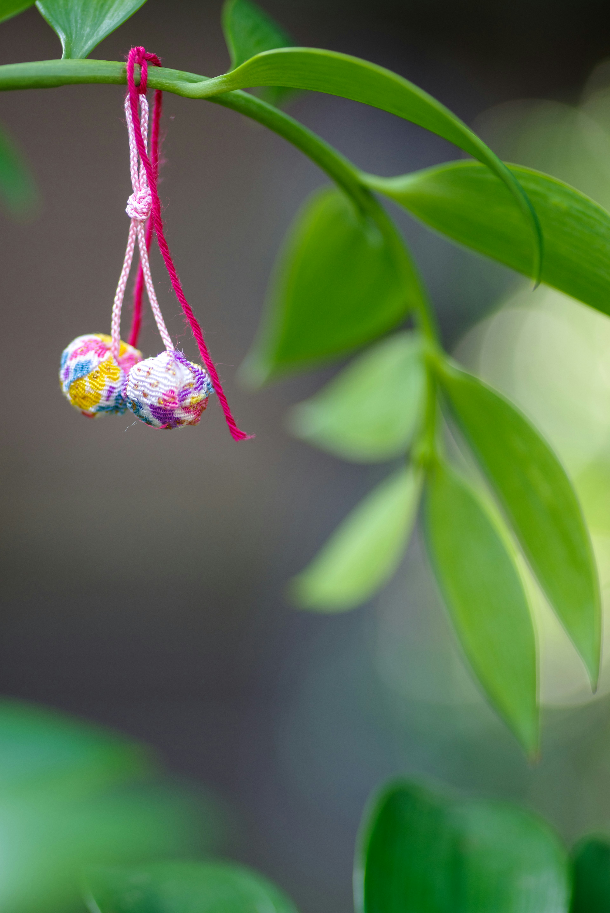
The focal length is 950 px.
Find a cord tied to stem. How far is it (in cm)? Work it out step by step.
Pixel: (156, 222)
Endpoints: (129, 52), (233, 438)
Span in the image = √((233 − 129)² + (438 − 52)²) = 400 px
Real span ≈ 6.8 cm
Depth = focal length × real span ÷ span in the image = 950 × 6.8 ÷ 400 = 16.1 cm
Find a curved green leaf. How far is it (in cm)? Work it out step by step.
Pixel: (380, 97)
Endpoints: (264, 53), (539, 223)
Span in the image = √((539 − 264)² + (223 − 53)²) = 323 px
Real span ≈ 5.1 cm
Depth = focal length × real span ÷ span in the image = 950 × 5.1 ÷ 323 = 15.0 cm
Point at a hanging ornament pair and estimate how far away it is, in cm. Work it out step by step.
Pixel: (117, 360)
Endpoints: (139, 47), (147, 423)
Span in the image = √((147 − 139)² + (423 − 47)²) = 376 px
Real span ≈ 6.7 cm
Depth = focal length × real span ÷ span in the image = 950 × 6.7 ÷ 376 = 16.9 cm
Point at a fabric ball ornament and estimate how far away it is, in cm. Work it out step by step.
Pixel: (167, 391)
Endpoints: (123, 389), (212, 392)
Span in the image = √((212 − 123)² + (392 − 389)²) = 89 px
Real span ≈ 1.6 cm
Depth = focal length × real span ÷ span in the image = 950 × 1.6 ÷ 89 = 17.1 cm
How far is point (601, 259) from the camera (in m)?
0.16
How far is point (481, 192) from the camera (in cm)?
18.0
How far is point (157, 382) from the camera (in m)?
0.17
